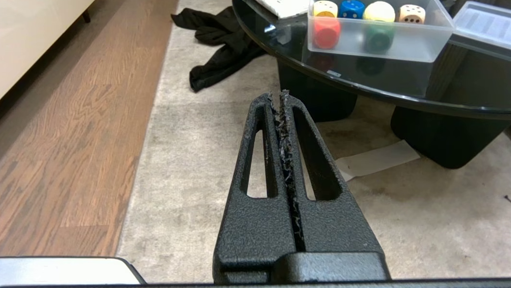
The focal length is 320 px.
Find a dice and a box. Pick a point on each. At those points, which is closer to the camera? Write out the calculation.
Dice: pixel (411, 11), depth ≈ 64.6 cm
Box: pixel (417, 40), depth ≈ 56.5 cm
Comparison: 56.5 < 64.6
Answer: box
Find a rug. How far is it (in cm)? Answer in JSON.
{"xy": [452, 231], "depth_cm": 77.8}
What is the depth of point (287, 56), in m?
0.609
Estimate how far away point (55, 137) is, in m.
1.021
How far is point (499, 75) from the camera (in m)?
0.576
